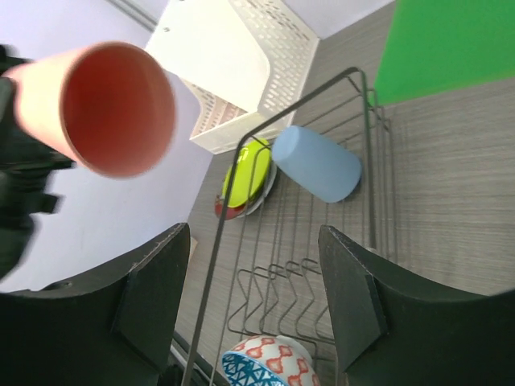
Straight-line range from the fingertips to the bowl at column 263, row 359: 7.8 inches.
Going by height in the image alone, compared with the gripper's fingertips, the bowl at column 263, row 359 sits lower.
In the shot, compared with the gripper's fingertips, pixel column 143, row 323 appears lower.
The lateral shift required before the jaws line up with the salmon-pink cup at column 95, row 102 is 4.6 inches to the left.
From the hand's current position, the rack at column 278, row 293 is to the right.
